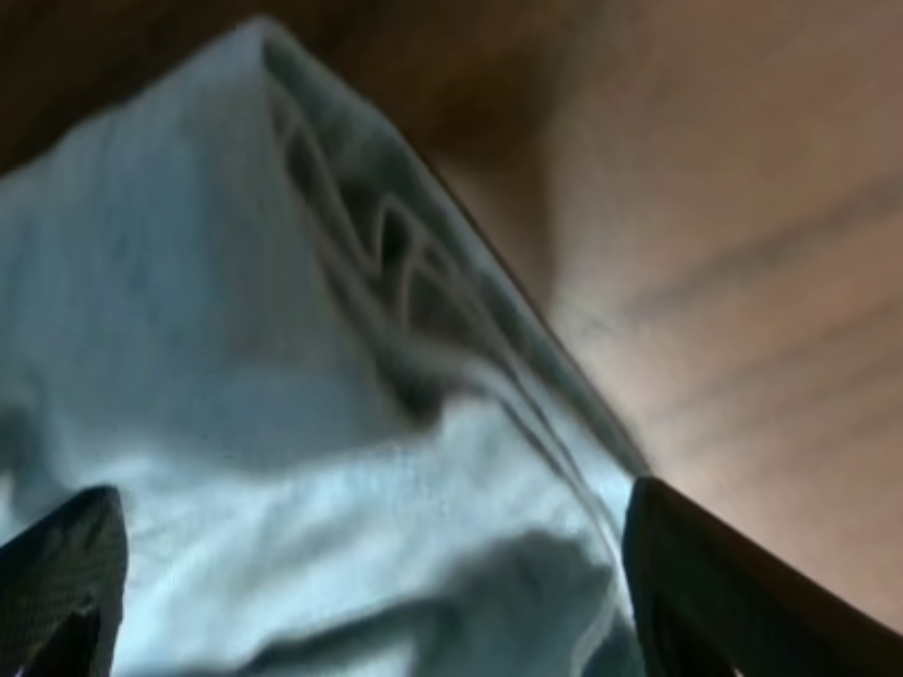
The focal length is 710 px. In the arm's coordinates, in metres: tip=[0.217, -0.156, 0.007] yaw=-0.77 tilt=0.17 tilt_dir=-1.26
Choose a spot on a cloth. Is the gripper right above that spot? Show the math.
Cloth: at (213, 326)
Where the gripper would land: (356, 473)
Error right in the image ≈ -0.018 m
Error up in the image ≈ 0.029 m
Image right, in the arm's axes = (cos(yaw), sin(yaw)) = (cos(-0.77), sin(-0.77)) = (0.718, -0.696)
Image up, in the arm's axes = (-sin(yaw), cos(yaw)) = (0.696, 0.718)
Move = error right × image right + error up × image up = -0.018 × (0.718, -0.696) + 0.029 × (0.696, 0.718) = (0.007, 0.033) m
Goal = tip + move = (0.217, -0.156) + (0.007, 0.033) = (0.224, -0.123) m
Length of the move = √(0.007² + 0.033²) = 0.034 m
Lined up (within 0.02 m)? 0.034 ≥ 0.02, so no
